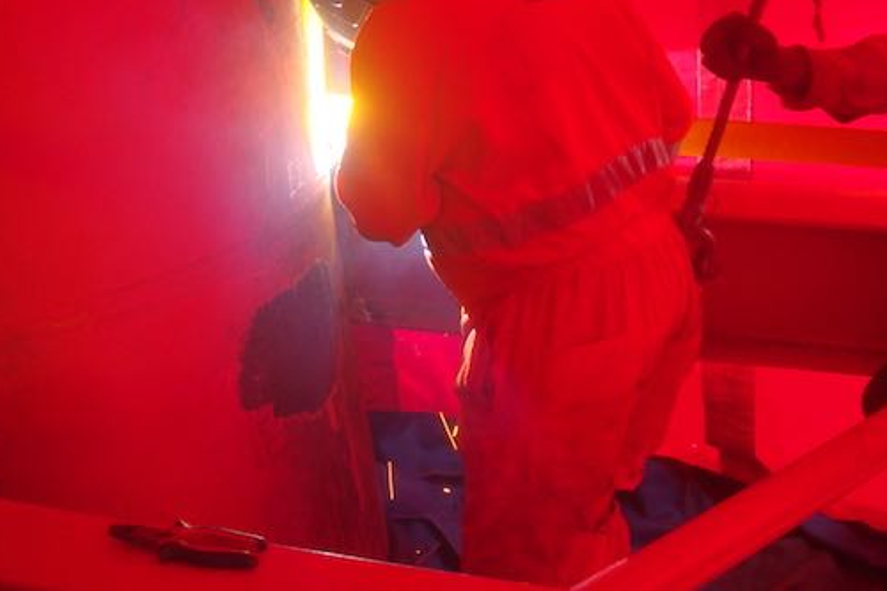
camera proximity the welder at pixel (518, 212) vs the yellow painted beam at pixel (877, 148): welder
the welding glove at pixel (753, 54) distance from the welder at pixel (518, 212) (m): 0.57
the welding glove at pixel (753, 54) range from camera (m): 3.28
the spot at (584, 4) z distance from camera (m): 3.24
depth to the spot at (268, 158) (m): 3.02
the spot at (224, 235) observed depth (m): 2.91
